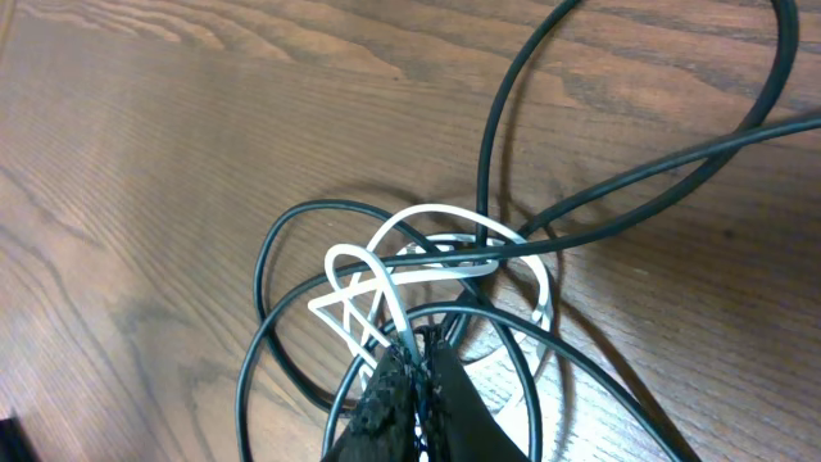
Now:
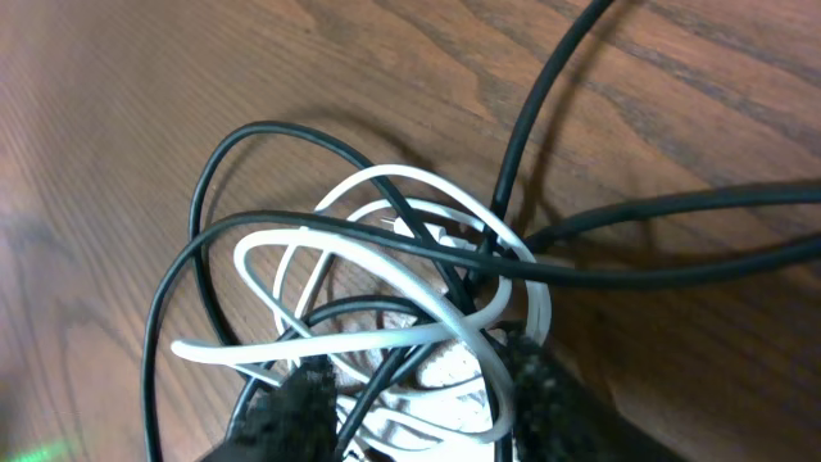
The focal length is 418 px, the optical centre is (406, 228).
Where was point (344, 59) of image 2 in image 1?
[435, 92]
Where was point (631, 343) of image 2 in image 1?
[763, 248]
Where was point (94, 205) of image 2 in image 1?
[205, 271]
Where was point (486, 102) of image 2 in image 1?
[575, 95]
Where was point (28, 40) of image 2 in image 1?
[117, 148]
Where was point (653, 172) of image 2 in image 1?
[738, 112]
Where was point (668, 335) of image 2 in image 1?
[794, 233]
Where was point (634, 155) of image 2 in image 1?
[717, 104]
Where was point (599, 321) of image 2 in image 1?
[728, 238]
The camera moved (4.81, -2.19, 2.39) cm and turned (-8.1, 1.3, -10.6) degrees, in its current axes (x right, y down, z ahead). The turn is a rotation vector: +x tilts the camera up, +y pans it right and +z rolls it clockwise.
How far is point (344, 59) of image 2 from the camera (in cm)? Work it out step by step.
In image 1: (435, 92)
Lens distortion: small
Without the rotation = (435, 92) rotated by (8.1, -1.3, 10.6) degrees = (458, 31)
Shift in x = 458 − 344 = 114 px
Pixels from centre = 458 − 406 = 52 px
Depth = (focal length × move right − pixels from centre × move ahead) ÷ shift = (418 × 4.81 − 52 × 2.39) ÷ 114 = (2010.58 − 124.28) ÷ 114 = 1886.3 ÷ 114 = 16.5 cm
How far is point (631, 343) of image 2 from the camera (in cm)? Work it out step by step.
In image 1: (763, 248)
Lens distortion: small
Without the rotation = (763, 248) rotated by (8.1, -1.3, 10.6) degrees = (740, 252)
Shift in x = 740 − 631 = 109 px
Pixels from centre = 740 − 406 = 334 px
Depth = (focal length × move right − pixels from centre × move ahead) ÷ shift = (418 × 4.81 − 334 × 2.39) ÷ 109 = (2010.58 − 798.26) ÷ 109 = 1212.32 ÷ 109 = 11.1 cm
